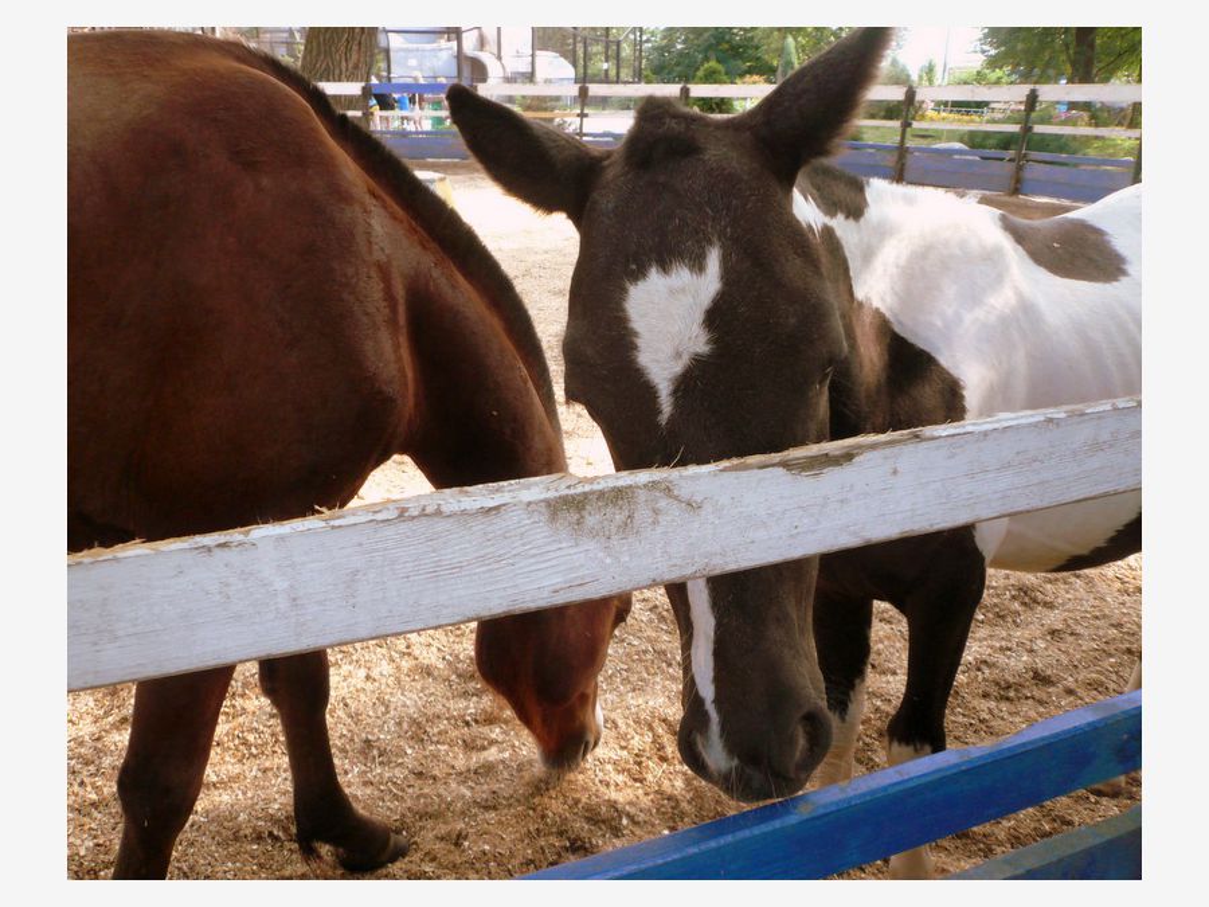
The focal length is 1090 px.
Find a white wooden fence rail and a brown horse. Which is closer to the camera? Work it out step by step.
White wooden fence rail: at (567, 543), depth ~ 119.7 cm
Brown horse: at (282, 382), depth ~ 180.0 cm
Compare the depths: 119.7 < 180.0
Closer to the camera: white wooden fence rail
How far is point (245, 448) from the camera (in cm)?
181.9
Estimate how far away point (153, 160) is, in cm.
177.0
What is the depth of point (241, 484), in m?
1.839
